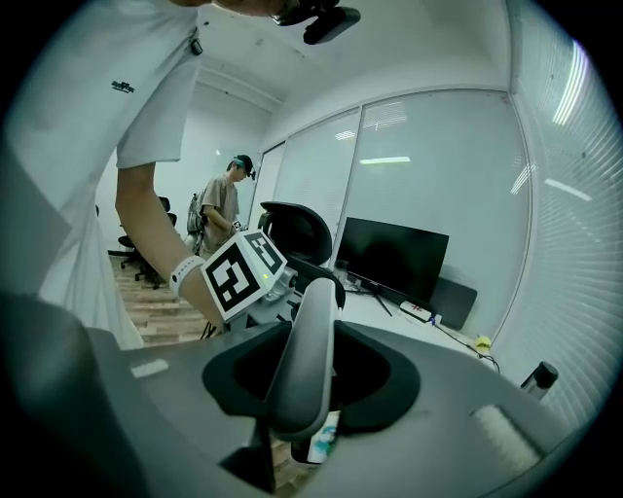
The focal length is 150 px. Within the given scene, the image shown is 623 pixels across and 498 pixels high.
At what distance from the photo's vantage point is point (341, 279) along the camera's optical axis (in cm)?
83.8

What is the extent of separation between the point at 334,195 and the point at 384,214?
0.483 metres

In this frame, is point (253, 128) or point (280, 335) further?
point (253, 128)

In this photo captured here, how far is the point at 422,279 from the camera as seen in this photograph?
0.633 metres

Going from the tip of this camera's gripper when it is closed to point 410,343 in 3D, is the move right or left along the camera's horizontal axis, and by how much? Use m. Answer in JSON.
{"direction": "right", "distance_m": 0.055}

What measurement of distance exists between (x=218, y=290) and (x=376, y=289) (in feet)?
3.063

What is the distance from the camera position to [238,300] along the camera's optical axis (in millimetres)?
127

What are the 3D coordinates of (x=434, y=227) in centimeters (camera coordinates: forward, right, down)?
(69.9, 69.1, -14.0)

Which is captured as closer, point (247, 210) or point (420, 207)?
point (420, 207)

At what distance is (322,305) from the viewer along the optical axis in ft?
0.365

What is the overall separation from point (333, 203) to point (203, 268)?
1.203m

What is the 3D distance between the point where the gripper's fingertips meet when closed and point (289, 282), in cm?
8.5

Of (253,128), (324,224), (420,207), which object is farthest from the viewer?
(253,128)

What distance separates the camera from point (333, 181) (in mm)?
1229

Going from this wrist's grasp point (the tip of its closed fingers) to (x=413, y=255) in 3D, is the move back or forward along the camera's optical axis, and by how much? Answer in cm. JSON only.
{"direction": "forward", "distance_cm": 56.6}

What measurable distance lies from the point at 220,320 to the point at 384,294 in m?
0.908

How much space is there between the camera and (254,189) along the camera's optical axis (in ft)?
8.447

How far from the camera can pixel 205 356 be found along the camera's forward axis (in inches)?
1.80

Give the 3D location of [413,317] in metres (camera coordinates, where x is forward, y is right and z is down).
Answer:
(0.634, 0.509, 0.339)

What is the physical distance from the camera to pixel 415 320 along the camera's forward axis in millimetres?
618

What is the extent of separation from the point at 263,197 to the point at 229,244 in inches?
96.06

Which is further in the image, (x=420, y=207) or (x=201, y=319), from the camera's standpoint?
(x=201, y=319)

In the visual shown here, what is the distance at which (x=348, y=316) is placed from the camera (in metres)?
0.624

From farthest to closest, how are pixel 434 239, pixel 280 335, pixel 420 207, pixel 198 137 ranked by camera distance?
pixel 198 137
pixel 420 207
pixel 434 239
pixel 280 335

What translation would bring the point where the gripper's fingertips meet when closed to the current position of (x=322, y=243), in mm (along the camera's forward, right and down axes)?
(286, 31, -74)

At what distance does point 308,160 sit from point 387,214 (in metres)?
1.113

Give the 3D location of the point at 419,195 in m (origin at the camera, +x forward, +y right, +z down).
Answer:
(0.754, 0.641, -0.345)
